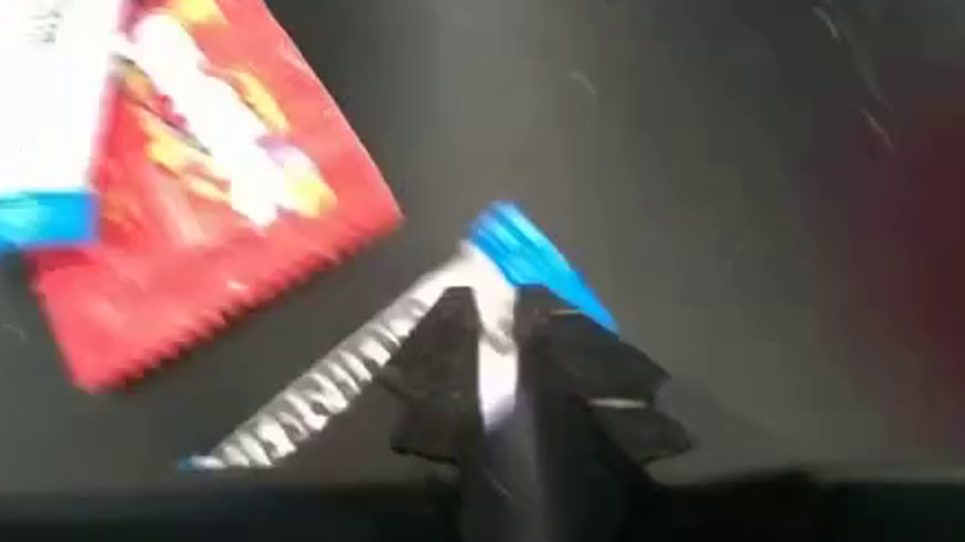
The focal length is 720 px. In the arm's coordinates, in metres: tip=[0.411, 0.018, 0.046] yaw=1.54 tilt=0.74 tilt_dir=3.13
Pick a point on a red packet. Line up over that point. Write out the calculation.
Red packet: pixel (241, 188)
Spot straight below the gripper: (475, 373)
Error right in the picture ~ -0.052 m
Error up in the picture ~ 0.039 m
Picture right, in the arm's axes = (cos(yaw), sin(yaw)) = (cos(1.54), sin(1.54)) = (0.031, 1.000)
Picture up, in the arm's axes = (-sin(yaw), cos(yaw)) = (-1.000, 0.031)
Move = error right * picture right + error up * picture up = -0.052 * (0.031, 1.000) + 0.039 * (-1.000, 0.031) = (-0.041, -0.051) m
New position = tip + move = (0.411, 0.018) + (-0.041, -0.051) = (0.370, -0.033) m
Length of the move = sqrt((-0.041)**2 + (-0.051)**2) = 0.065 m
Already lined up (within 0.02 m)? 0.065 >= 0.02, so no
